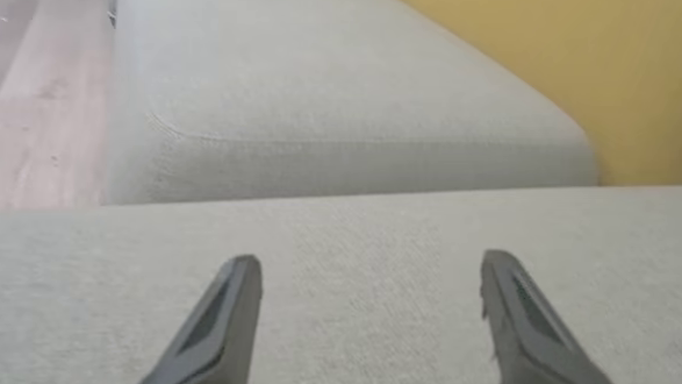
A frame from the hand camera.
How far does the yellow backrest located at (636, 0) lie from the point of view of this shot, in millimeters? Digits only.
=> 716
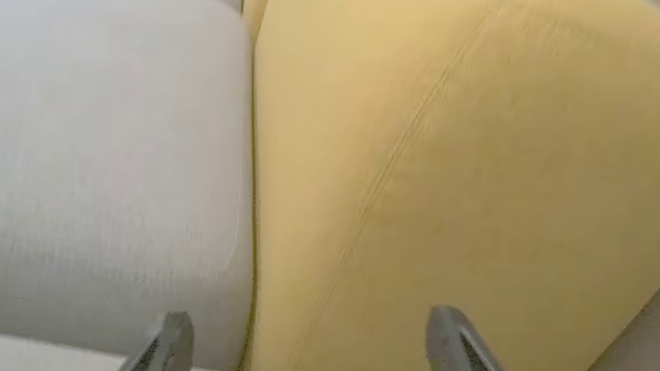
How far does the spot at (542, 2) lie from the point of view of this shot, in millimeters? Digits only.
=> 421
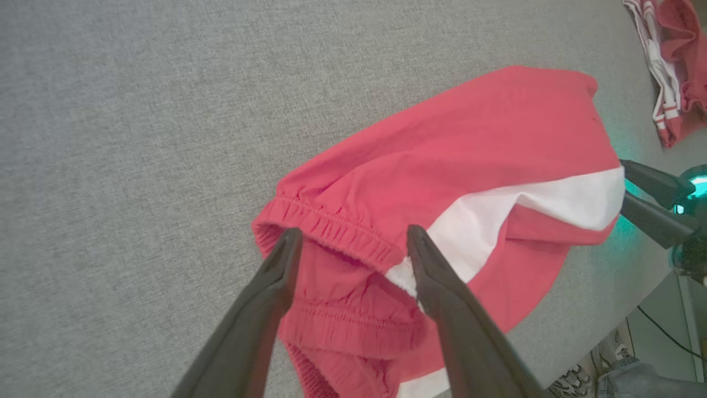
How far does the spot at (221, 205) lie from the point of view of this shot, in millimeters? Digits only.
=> 143
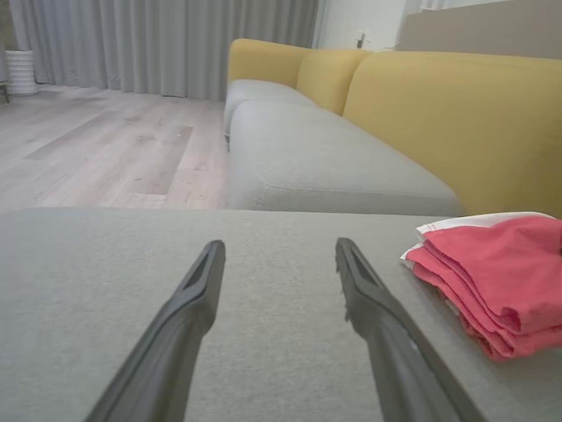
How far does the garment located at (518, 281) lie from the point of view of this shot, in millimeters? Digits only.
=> 243
